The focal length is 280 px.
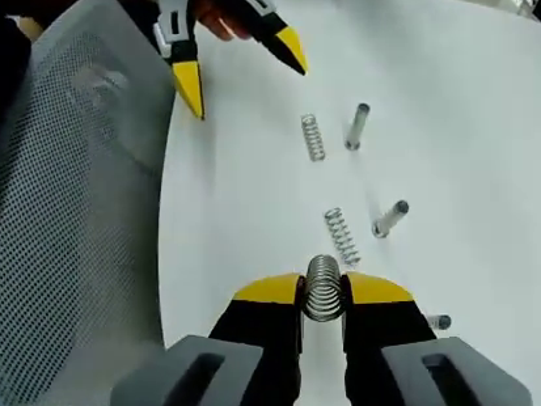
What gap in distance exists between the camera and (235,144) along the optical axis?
288 mm

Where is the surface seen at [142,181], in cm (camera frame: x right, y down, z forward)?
(-15.1, -2.0, 30.1)

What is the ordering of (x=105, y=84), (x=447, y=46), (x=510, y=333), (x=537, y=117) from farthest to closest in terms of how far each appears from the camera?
(x=447, y=46) > (x=537, y=117) > (x=105, y=84) > (x=510, y=333)

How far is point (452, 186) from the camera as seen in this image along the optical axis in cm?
25.1

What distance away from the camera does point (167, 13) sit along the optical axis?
0.19m

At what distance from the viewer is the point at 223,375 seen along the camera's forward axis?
0.179 ft

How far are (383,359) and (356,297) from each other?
3.4cm

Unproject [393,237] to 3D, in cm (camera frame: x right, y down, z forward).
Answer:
(11.1, 3.5, 23.6)

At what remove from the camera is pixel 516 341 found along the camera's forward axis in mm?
173

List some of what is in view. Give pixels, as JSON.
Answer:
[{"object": "mesh chair", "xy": [67, 199]}]

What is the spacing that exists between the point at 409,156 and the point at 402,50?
208mm

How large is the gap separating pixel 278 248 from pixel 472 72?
407 mm

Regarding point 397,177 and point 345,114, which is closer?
point 397,177

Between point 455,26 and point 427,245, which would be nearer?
point 427,245

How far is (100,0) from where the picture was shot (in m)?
0.20

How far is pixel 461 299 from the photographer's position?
204 millimetres

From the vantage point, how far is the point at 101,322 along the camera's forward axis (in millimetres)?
194

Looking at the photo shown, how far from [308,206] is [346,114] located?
0.403 ft
